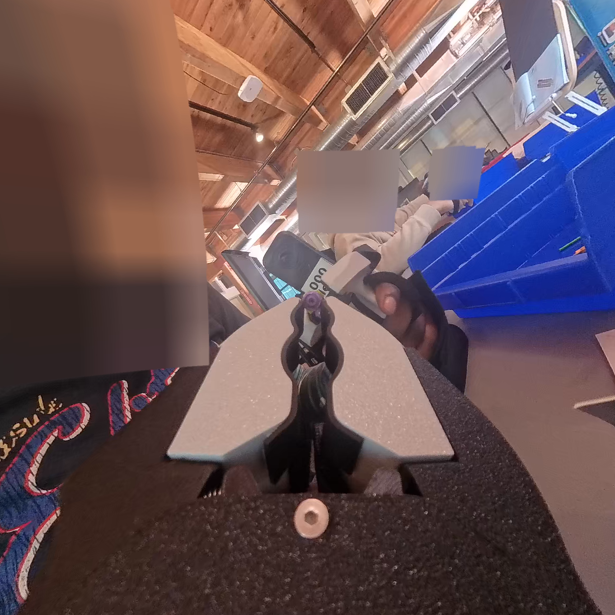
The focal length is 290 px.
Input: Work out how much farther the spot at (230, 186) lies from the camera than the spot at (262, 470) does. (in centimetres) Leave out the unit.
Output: 496.8
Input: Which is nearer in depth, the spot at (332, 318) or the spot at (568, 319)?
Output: spot at (332, 318)
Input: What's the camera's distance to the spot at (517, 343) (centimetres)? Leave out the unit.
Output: 23.7
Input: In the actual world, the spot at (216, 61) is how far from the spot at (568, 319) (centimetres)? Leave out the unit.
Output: 348.9
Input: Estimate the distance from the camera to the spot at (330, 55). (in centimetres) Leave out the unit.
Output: 408.8
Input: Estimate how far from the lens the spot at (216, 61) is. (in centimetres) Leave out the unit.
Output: 273.0
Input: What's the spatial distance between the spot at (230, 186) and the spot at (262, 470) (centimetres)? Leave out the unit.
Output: 552.9
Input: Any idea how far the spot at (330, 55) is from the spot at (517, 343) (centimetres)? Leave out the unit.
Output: 516.4
